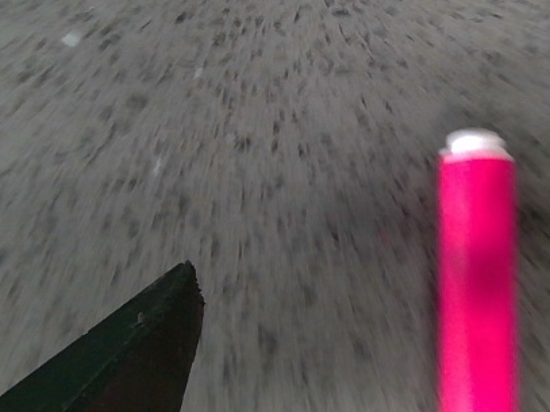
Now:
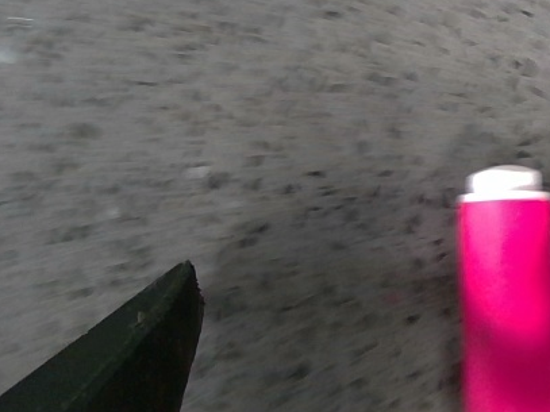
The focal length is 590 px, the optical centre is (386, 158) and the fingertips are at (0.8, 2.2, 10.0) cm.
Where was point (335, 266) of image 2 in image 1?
[338, 215]
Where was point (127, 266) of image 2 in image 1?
[167, 215]
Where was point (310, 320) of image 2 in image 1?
[316, 259]
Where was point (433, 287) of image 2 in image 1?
[417, 234]
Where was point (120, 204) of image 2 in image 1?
[162, 162]
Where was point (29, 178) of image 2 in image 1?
[86, 139]
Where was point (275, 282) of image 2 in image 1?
[287, 229]
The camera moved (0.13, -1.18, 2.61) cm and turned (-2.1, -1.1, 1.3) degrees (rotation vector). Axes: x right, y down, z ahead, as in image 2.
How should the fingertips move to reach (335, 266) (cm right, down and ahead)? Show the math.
Match in image 1: (338, 215)
Lens distortion: small
Corrected for the turn = (338, 215) rotated by (2.1, 1.1, -1.3) degrees = (351, 194)
Shift in y = 194 - 266 = -72 px
Pixels from centre = 194 - 158 = 36 px
Depth = (focal length · move down - pixels from centre · move ahead) / shift = (590 · (-1.18) - 36 · 2.61) / (-72) = (-696.2 - 93.96) / (-72) = -790.16 / (-72) = 11.0 cm
Right of the camera = (x - centre x) · depth / focal length = (335 - 386) · 11.0 / 590 = -1.0 cm
Down from the camera = (y - centre y) · depth / focal length = (266 - 158) · 11.0 / 590 = 2.0 cm
Offset = (right, down, depth) - fingertips = (-1.0, 2.0, 11.0) - (0.8, 2.2, 10.0) = (-1.8, -0.2, 1.0) cm
Would closing now pinch that exact spot? maybe
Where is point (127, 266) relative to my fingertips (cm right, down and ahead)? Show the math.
Match in image 1: (167, 215)
Lens distortion: small
Corrected for the turn = (167, 215) rotated by (2.1, 1.1, -1.3) degrees = (182, 198)
Shift in y = 198 - 266 = -68 px
Pixels from centre = 198 - 158 = 40 px
Depth = (focal length · move down - pixels from centre · move ahead) / shift = (590 · (-1.18) - 40 · 2.61) / (-68) = (-696.2 - 104.4) / (-68) = -800.6 / (-68) = 11.8 cm
Right of the camera = (x - centre x) · depth / focal length = (127 - 386) · 11.8 / 590 = -5.2 cm
Down from the camera = (y - centre y) · depth / focal length = (266 - 158) · 11.8 / 590 = 2.2 cm
Offset = (right, down, depth) - fingertips = (-5.2, 2.2, 11.8) - (0.8, 2.2, 10.0) = (-6.0, 0.0, 1.8) cm
Would closing now pinch that exact spot? no
